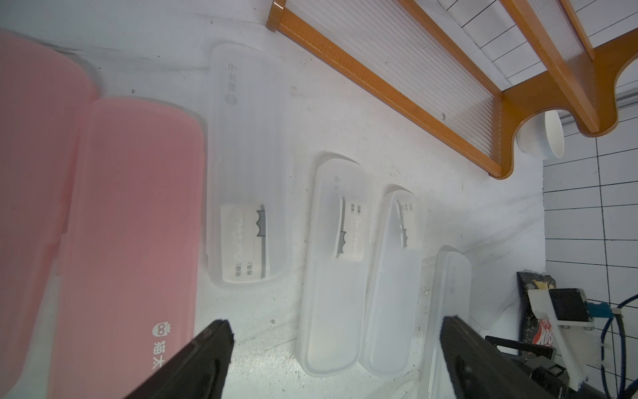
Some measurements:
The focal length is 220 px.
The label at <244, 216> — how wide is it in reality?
3.9 cm
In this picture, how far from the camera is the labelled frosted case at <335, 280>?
26.0 cm
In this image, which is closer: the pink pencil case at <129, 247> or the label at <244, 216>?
the pink pencil case
